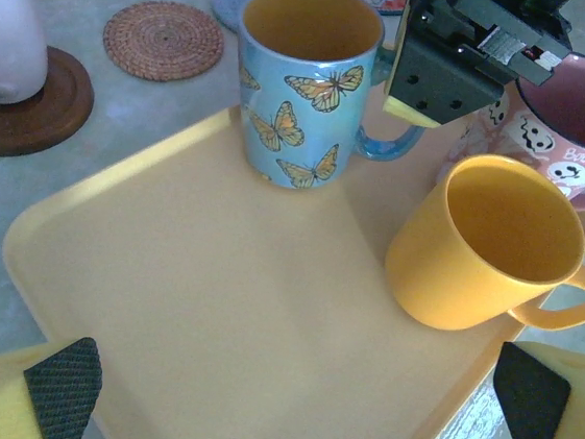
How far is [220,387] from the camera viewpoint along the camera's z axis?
0.802 ft

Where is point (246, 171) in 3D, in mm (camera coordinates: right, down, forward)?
(-36, -38, 319)

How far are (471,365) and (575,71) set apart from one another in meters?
0.208

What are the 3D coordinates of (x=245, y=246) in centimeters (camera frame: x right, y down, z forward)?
(-3.3, 1.9, 29.0)

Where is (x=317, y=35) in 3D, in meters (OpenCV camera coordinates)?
(0.018, -0.129, 0.283)

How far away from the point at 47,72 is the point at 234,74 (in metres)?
0.152

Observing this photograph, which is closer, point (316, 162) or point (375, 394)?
point (375, 394)

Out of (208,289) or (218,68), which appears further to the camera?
(218,68)

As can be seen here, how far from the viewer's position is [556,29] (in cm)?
18.0

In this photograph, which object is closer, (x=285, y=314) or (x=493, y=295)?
(x=493, y=295)

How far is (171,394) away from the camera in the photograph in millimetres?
238

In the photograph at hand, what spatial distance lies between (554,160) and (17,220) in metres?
0.332

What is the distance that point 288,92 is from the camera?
23.6 centimetres

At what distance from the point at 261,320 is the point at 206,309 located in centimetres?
3.6

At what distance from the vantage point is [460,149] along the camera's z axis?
0.301 m

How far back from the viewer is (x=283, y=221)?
304 millimetres

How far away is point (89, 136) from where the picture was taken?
31.5cm

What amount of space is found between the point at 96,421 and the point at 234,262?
0.120 m

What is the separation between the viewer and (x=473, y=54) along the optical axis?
0.657ft

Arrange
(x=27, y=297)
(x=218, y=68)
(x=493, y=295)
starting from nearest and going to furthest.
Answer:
(x=493, y=295), (x=27, y=297), (x=218, y=68)

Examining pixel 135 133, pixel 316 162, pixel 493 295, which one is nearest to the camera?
pixel 493 295

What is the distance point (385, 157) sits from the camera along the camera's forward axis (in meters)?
0.312

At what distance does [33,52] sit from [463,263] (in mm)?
312
